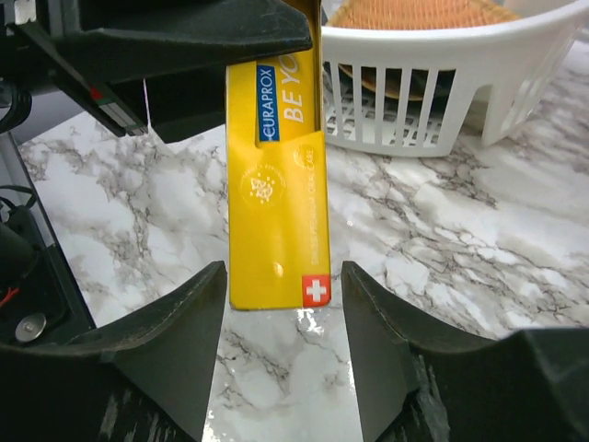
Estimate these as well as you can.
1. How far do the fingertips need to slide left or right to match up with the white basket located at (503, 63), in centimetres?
right: 17.8 centimetres
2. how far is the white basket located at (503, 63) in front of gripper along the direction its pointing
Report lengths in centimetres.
~20.7 centimetres
